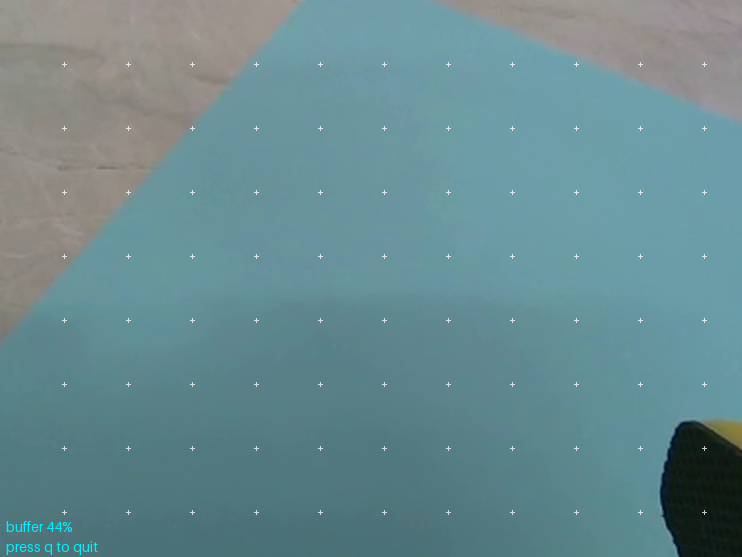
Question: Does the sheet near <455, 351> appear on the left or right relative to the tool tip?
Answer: Looks like right.

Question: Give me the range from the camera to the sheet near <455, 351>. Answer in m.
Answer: Roughly 0.160 m.

